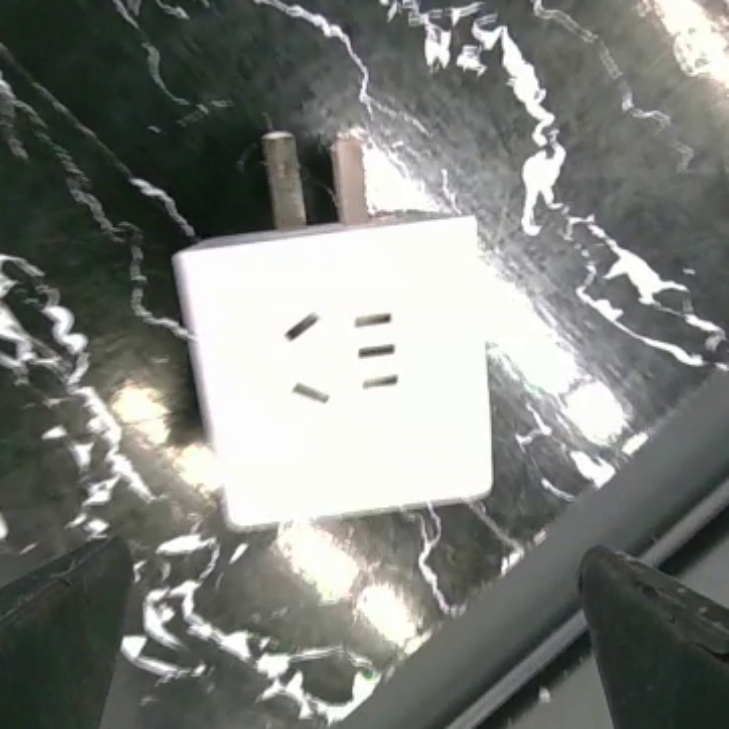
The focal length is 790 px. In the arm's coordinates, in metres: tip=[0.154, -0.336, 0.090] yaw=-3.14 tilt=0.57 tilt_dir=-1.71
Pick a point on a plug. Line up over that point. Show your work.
Plug: at (339, 333)
Spot straight below the gripper: (348, 525)
Offset right in the picture: about -0.002 m
Offset up in the picture: about 0.042 m
Picture right, in the arm's axes = (cos(yaw), sin(yaw)) = (cos(-3.14), sin(-3.14)) = (-1.000, -0.002)
Picture up, in the arm's axes = (-sin(yaw), cos(yaw)) = (0.002, -1.000)
Move = offset right * picture right + offset up * picture up = -0.002 * (-1.000, -0.002) + 0.042 * (0.002, -1.000) = (0.002, -0.042) m
Target = tip + move = (0.154, -0.336) + (0.002, -0.042) = (0.156, -0.378) m
Length of the move = sqrt(0.002^2 + (-0.042)^2) = 0.042 m
Lined up before the move (within 0.02 m)? 0.042 >= 0.02, so no
